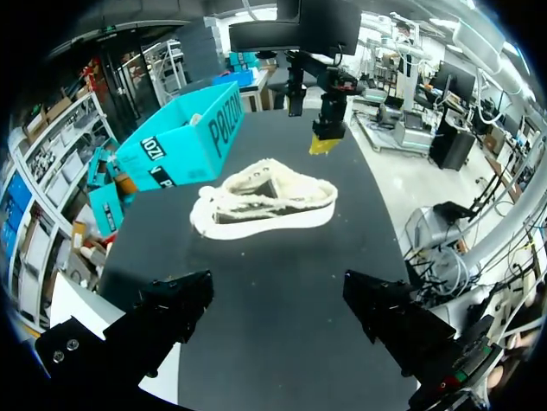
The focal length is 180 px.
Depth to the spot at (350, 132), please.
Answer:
20.3 inches.
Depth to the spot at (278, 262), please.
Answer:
11.2 inches.
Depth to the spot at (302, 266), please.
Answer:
10.8 inches.
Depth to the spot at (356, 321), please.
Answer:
8.1 inches.
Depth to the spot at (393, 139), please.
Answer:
63.5 inches.
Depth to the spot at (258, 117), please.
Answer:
25.6 inches.
